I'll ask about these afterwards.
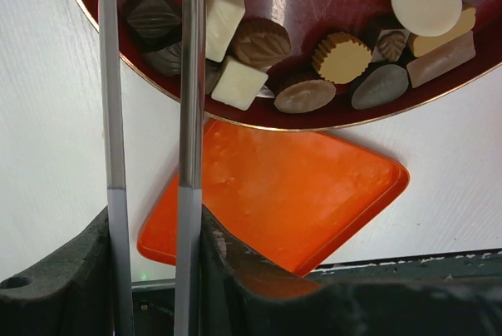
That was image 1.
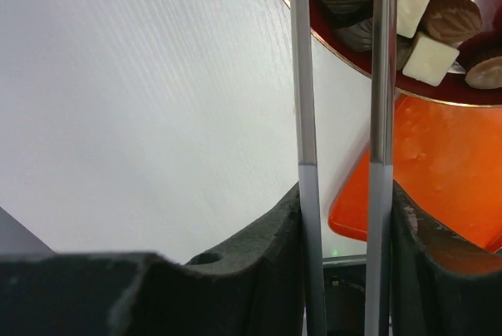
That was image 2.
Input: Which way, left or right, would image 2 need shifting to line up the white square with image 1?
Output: Left.
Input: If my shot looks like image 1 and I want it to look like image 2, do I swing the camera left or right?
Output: Left.
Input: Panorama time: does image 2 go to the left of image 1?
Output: Yes.
